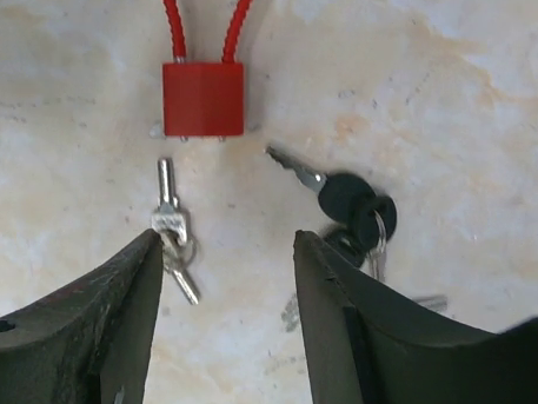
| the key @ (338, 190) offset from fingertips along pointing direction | 46 mm. |
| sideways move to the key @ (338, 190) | Right by 46 mm. |
